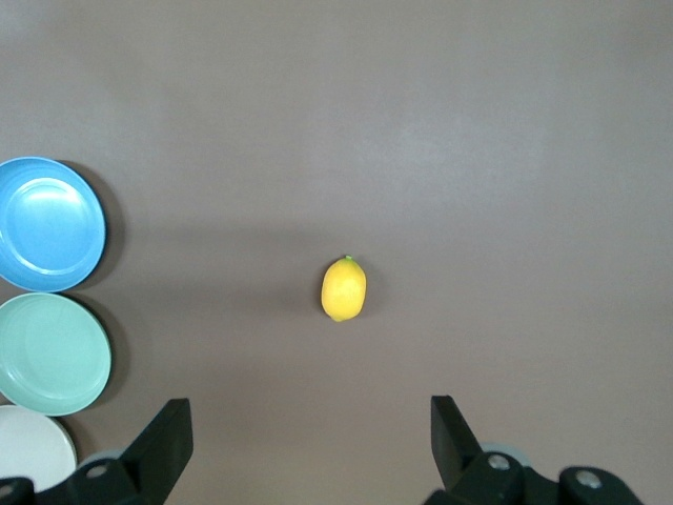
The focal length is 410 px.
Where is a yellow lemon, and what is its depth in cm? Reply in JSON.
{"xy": [344, 289], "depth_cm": 53.9}
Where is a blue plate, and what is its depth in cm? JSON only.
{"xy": [47, 223], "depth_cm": 60.1}
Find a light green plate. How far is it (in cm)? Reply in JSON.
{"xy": [52, 352], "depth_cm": 63.7}
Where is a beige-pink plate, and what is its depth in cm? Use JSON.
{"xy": [32, 461], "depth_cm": 66.7}
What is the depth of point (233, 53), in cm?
56.0
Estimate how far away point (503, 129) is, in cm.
55.5
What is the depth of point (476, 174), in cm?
56.6
